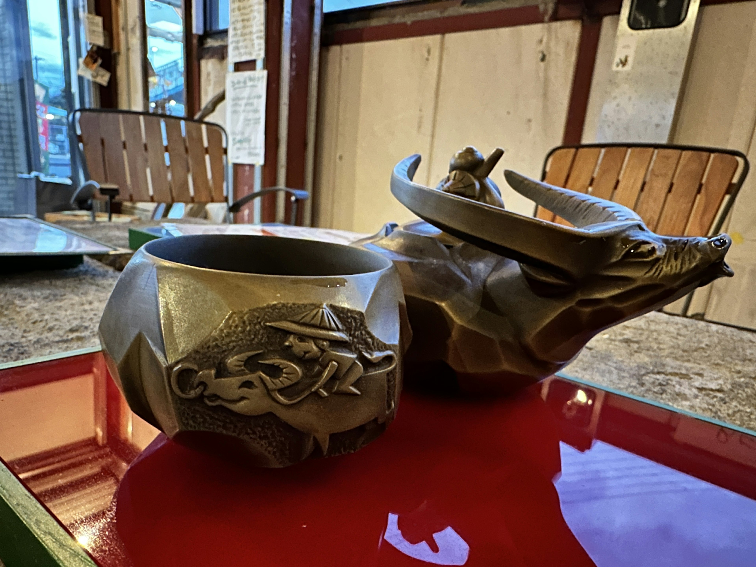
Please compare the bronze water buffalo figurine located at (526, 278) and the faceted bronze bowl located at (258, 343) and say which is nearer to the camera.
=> faceted bronze bowl
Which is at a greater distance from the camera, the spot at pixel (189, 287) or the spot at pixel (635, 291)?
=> spot at pixel (635, 291)
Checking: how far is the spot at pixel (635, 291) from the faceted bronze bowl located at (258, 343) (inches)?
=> 5.2
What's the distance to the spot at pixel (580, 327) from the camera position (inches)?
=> 9.7
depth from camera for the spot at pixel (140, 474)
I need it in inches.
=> 8.8
